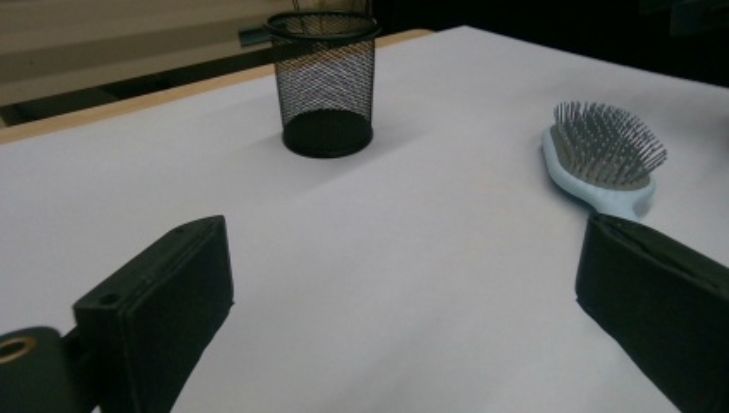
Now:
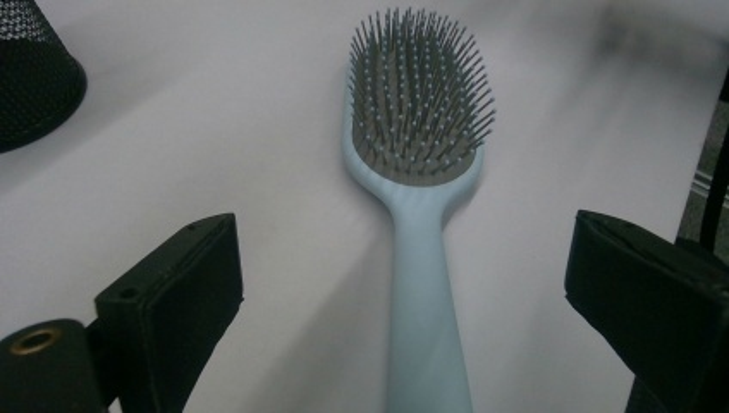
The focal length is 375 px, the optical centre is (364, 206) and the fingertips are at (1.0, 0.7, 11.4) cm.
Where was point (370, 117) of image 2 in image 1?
[572, 152]
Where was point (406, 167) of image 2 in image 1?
[603, 179]
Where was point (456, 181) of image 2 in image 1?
[639, 191]
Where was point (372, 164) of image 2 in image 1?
[578, 176]
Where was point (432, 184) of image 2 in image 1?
[623, 190]
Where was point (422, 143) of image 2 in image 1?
[612, 167]
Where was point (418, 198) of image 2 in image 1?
[615, 196]
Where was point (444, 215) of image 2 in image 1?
[634, 209]
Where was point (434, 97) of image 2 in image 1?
[616, 143]
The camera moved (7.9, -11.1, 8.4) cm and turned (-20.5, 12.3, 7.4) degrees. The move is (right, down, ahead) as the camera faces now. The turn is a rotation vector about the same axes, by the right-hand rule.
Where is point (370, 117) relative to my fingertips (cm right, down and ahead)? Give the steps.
Same point in image 1: (572, 152)
Lens distortion: small
With the camera's turn undone = (572, 152) rotated by (20.5, -12.3, -7.4) degrees = (478, -10)
Parallax in y = -10 − 117 = -127 px
Pixels from centre = -10 − 206 = -216 px
Depth = (focal length × move down − pixels from centre × move ahead) / parallax = (375 × (-11.1) − (-216) × 8.4) / (-127) = (-4162.5 − (-1814.4)) / (-127) = -2348.1 / (-127) = 18.5 cm
Right of the camera = (x − centre x) × depth / focal length = (370 − 364) × 18.5 / 375 = 0.3 cm
Down from the camera = (y − centre y) × depth / focal length = (117 − 206) × 18.5 / 375 = -4.4 cm
From the fingertips = (right, down, depth) − fingertips = (0.3, -4.4, 18.5) − (1.0, 0.7, 11.4) = (-0.7, -5.1, 7.1) cm
Is that point where the fingertips would close? no
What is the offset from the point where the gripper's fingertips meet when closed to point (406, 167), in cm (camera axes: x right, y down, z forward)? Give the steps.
Same point in image 1: (603, 179)
Lens distortion: small
With the camera's turn undone = (603, 179) rotated by (20.5, -12.3, -7.4) degrees = (506, 18)
Parallax in y = 18 − 167 = -149 px
Pixels from centre = 18 − 206 = -188 px
Depth = (focal length × move down − pixels from centre × move ahead) / parallax = (375 × (-11.1) − (-188) × 8.4) / (-149) = (-4162.5 − (-1579.2)) / (-149) = -2583.3 / (-149) = 17.3 cm
Right of the camera = (x − centre x) × depth / focal length = (406 − 364) × 17.3 / 375 = 1.9 cm
Down from the camera = (y − centre y) × depth / focal length = (167 − 206) × 17.3 / 375 = -1.8 cm
From the fingertips = (right, down, depth) − fingertips = (1.9, -1.8, 17.3) − (1.0, 0.7, 11.4) = (0.9, -2.5, 5.9) cm
Is that point where the fingertips would close? no
